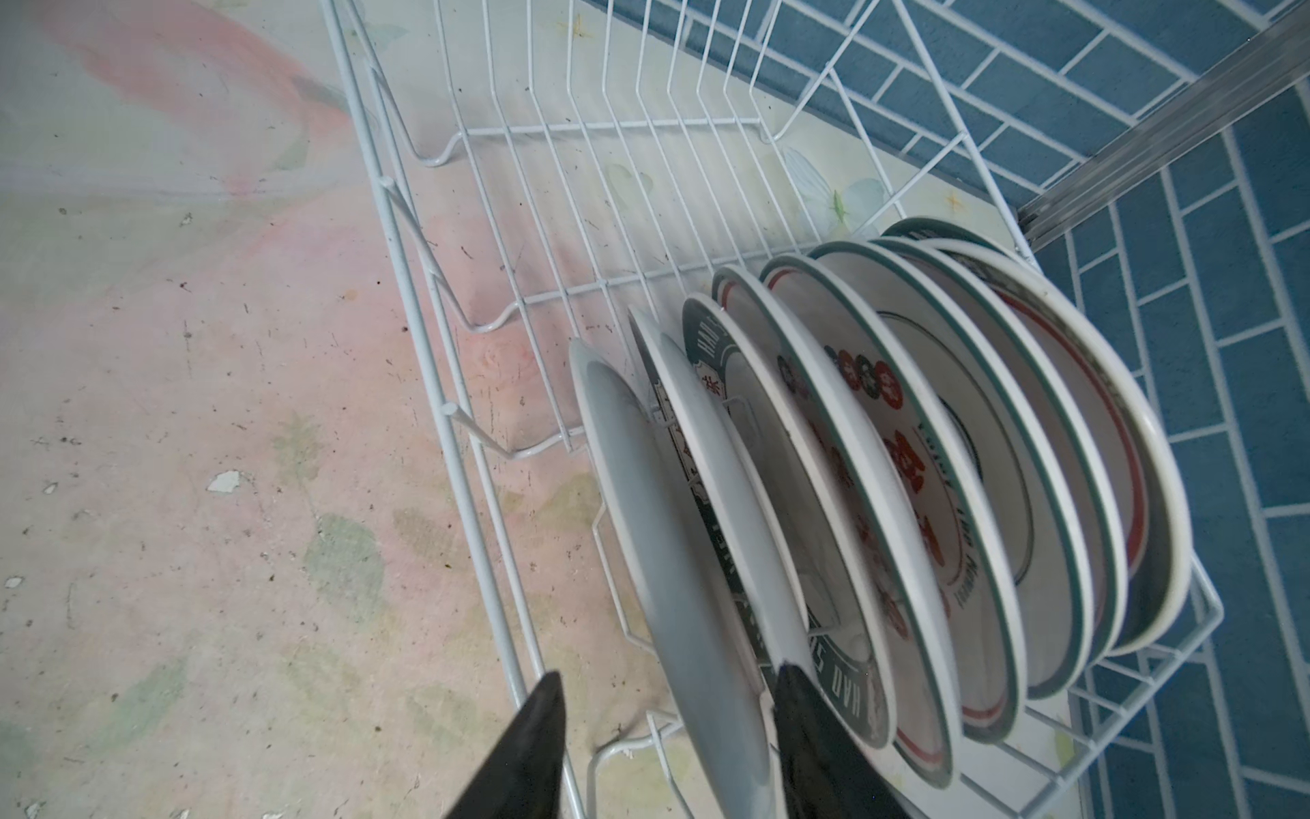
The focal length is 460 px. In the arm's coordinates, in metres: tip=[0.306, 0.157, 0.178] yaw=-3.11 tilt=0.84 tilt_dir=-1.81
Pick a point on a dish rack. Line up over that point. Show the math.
Dish rack: at (630, 226)
Spot straight below the gripper: (572, 635)
Error right in the image: about 0.026 m
Error up in the image: about 0.251 m
Image right, in the arm's axes = (cos(yaw), sin(yaw)) = (cos(-3.11), sin(-3.11)) = (-1.000, -0.032)
Image up, in the arm's axes = (-sin(yaw), cos(yaw)) = (0.032, -1.000)
Move = error right * image right + error up * image up = 0.026 * (-1.000, -0.032) + 0.251 * (0.032, -1.000) = (-0.018, -0.252) m
Goal = tip + move = (0.306, 0.157) + (-0.018, -0.252) = (0.288, -0.095) m
Distance to move = sqrt((-0.018)^2 + (-0.252)^2) = 0.253 m
Already lined up (within 0.02 m)? 0.253 >= 0.02, so no
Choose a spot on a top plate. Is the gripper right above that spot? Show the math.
Top plate: at (734, 726)
Spot straight below the gripper: (572, 635)
Error right in the image: about 0.020 m
Error up in the image: about -0.009 m
Image right, in the arm's axes = (cos(yaw), sin(yaw)) = (cos(-3.11), sin(-3.11)) = (-1.000, -0.032)
Image up, in the arm's axes = (-sin(yaw), cos(yaw)) = (0.032, -1.000)
Move = error right * image right + error up * image up = 0.020 * (-1.000, -0.032) + (-0.009) * (0.032, -1.000) = (-0.020, 0.008) m
Goal = tip + move = (0.306, 0.157) + (-0.020, 0.008) = (0.286, 0.165) m
Distance to move = sqrt((-0.020)^2 + 0.008^2) = 0.022 m
Lined up (within 0.02 m)? 0.022 >= 0.02, so no
